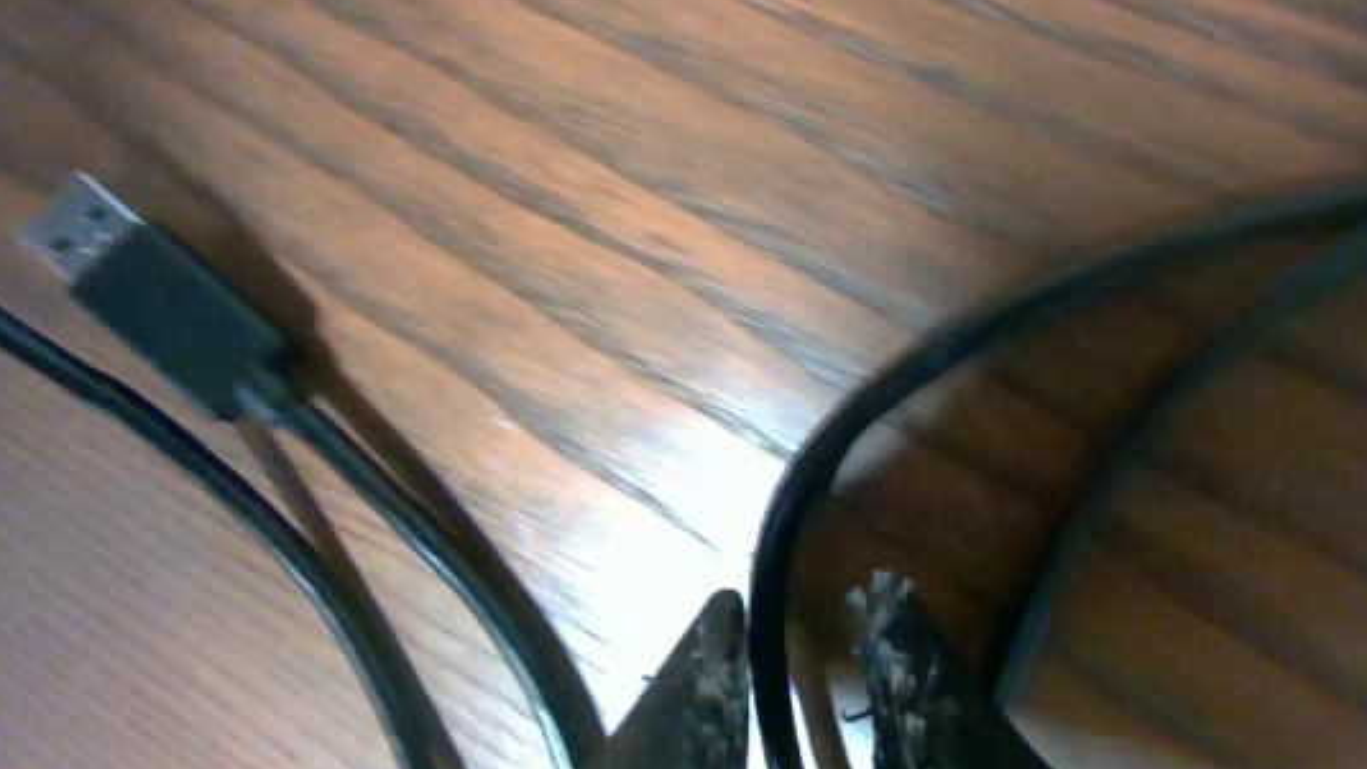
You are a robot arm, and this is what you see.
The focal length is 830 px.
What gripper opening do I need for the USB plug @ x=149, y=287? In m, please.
0.015
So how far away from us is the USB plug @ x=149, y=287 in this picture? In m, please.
0.111
